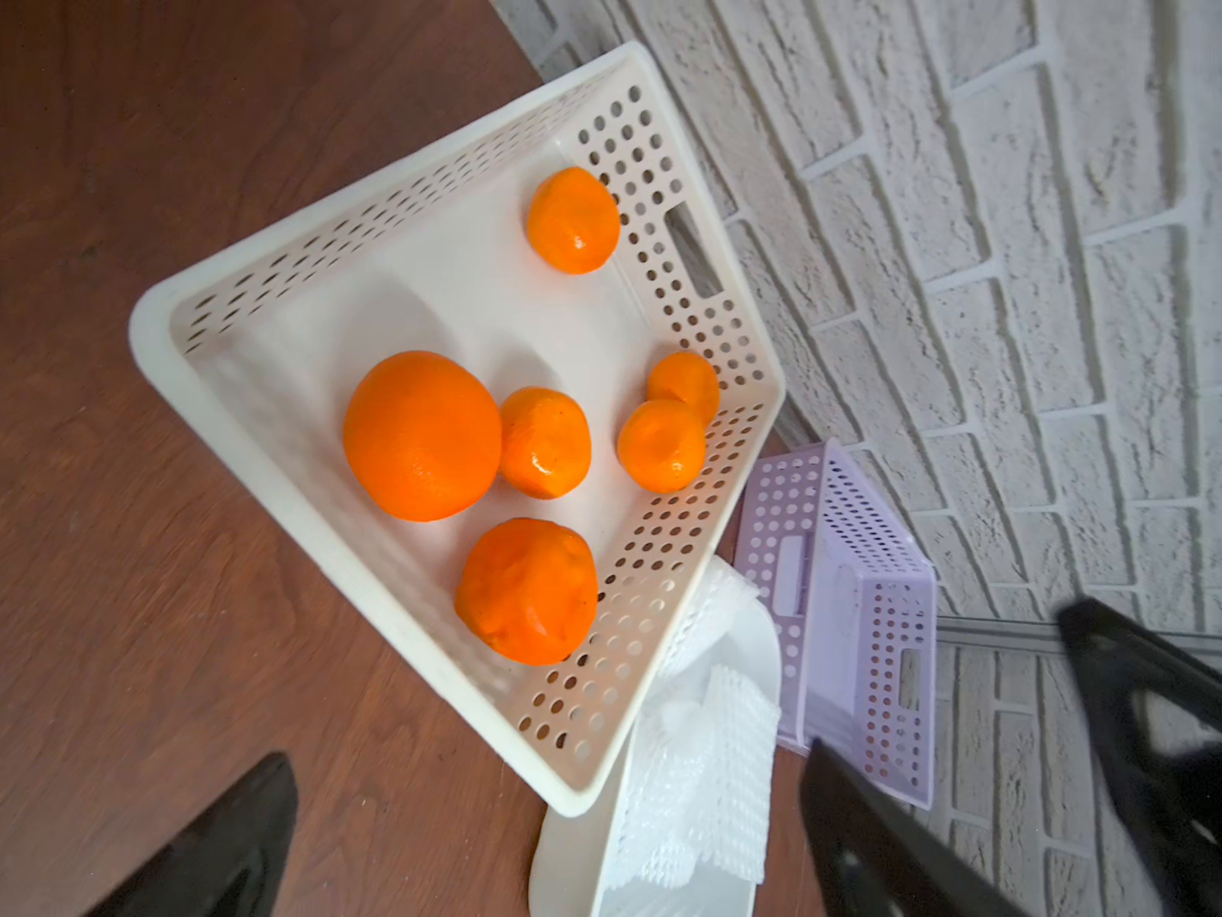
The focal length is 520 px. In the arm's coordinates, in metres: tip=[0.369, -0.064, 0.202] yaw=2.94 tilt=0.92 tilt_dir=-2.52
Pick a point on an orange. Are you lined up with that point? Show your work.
Orange: at (423, 422)
Going straight down, the gripper lands at: (277, 644)
Error right in the image: about 0.037 m
Error up in the image: about 0.091 m
Image right, in the arm's axes = (cos(yaw), sin(yaw)) = (cos(2.94), sin(2.94)) = (-0.980, 0.200)
Image up, in the arm's axes = (-sin(yaw), cos(yaw)) = (-0.200, -0.980)
Move = error right * image right + error up * image up = 0.037 * (-0.980, 0.200) + 0.091 * (-0.200, -0.980) = (-0.054, -0.082) m
Goal = tip + move = (0.369, -0.064) + (-0.054, -0.082) = (0.315, -0.146) m
Distance to move = sqrt((-0.054)^2 + (-0.082)^2) = 0.098 m
Lined up (within 0.02 m)? 0.098 >= 0.02, so no
